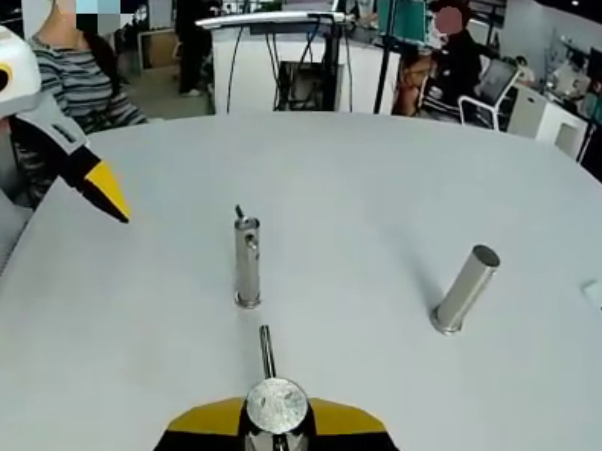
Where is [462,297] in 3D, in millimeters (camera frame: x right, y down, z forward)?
(103, 43, 183)

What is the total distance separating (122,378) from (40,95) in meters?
0.219

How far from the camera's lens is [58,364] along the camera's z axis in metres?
0.146

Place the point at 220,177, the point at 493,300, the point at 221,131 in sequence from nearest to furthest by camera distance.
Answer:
the point at 493,300 < the point at 220,177 < the point at 221,131

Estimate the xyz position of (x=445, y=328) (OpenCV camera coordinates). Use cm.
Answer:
(10.2, 6.8, 20.0)

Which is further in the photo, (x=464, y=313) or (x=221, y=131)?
(x=221, y=131)

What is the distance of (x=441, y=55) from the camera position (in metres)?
1.822

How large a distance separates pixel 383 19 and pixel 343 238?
1808mm

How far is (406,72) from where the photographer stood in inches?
78.37

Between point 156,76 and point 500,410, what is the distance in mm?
5235

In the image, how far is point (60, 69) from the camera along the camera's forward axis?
50.0 centimetres

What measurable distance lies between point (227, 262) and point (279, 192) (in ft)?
0.354

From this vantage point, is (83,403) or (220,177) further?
(220,177)

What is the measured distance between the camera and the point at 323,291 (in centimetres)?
22.2

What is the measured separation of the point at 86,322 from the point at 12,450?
105 millimetres

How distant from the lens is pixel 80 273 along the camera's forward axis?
209 mm

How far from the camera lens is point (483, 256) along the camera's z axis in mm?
170

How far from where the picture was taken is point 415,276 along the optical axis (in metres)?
0.244

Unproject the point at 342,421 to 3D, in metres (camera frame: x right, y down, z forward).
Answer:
(0.015, 0.061, 0.088)

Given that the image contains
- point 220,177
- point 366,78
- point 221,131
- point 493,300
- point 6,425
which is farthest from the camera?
point 366,78

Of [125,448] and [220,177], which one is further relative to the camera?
[220,177]

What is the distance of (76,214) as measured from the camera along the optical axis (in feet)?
0.885

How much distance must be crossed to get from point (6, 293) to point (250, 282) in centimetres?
21.1
